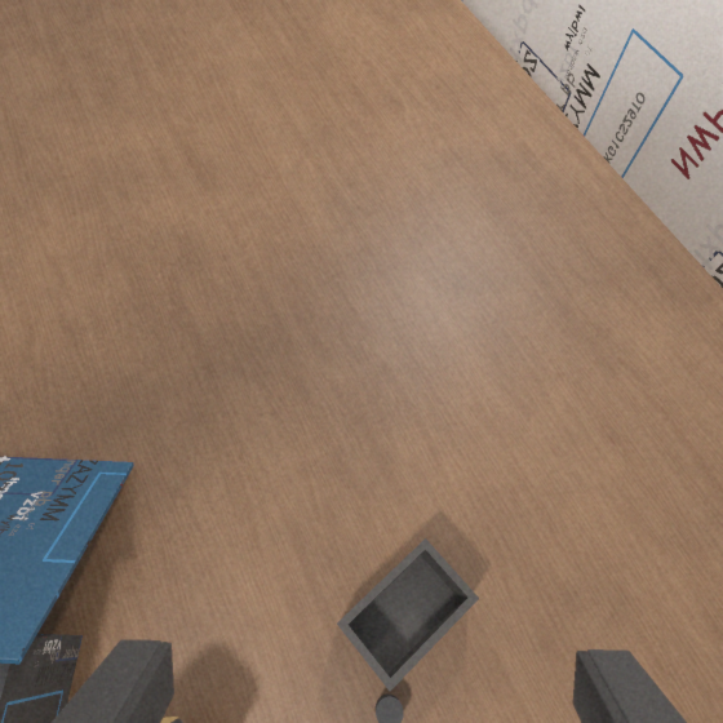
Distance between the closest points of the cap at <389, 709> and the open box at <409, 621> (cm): 0.4
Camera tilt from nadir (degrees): 25
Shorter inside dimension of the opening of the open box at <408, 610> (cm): 3.5
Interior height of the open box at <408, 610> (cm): 3.0
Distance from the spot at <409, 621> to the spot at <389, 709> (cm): 4.8
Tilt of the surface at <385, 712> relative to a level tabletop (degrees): 0
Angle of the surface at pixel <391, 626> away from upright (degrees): 90
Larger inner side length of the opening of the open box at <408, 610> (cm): 6.1
